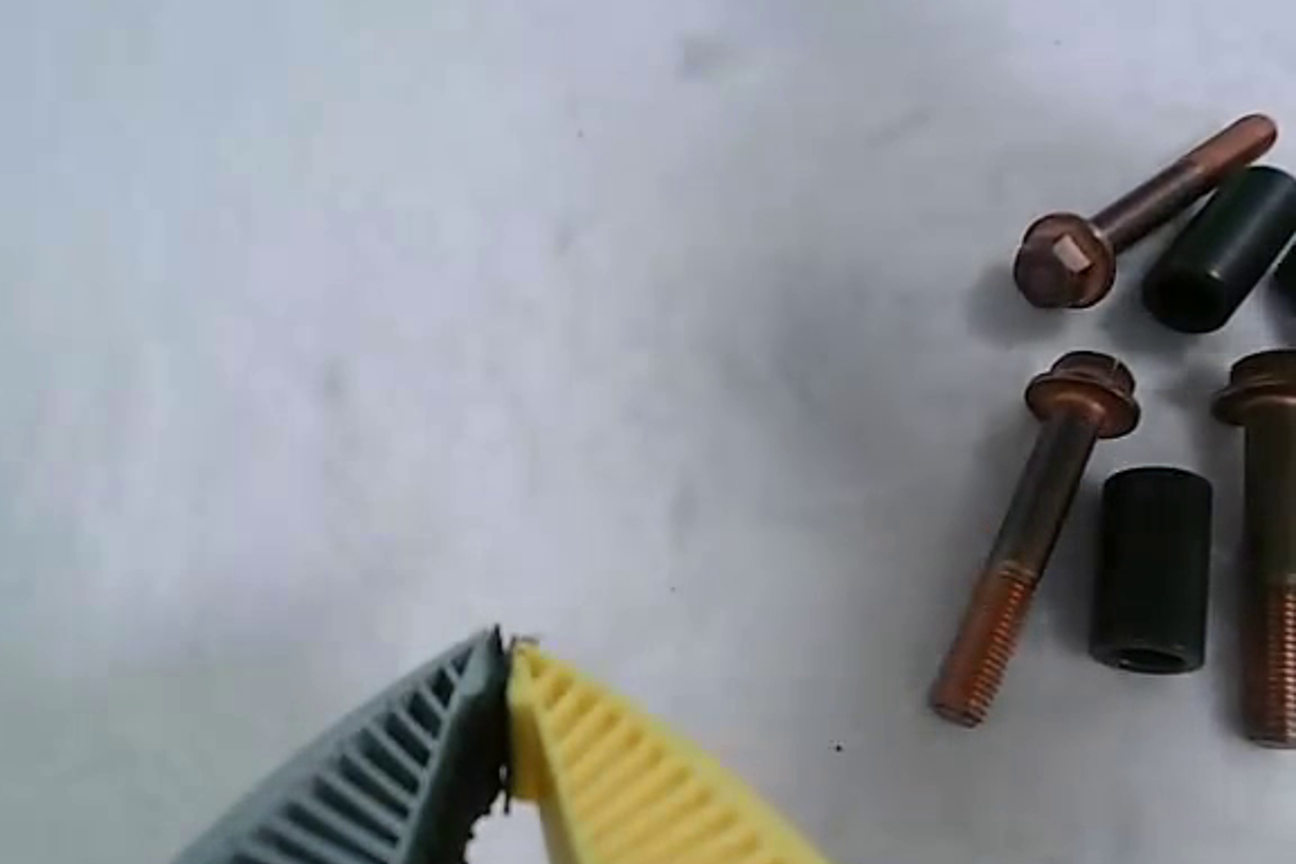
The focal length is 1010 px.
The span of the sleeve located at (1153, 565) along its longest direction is 1.5 in.
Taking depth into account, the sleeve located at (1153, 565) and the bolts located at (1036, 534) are 0.8 in apart.
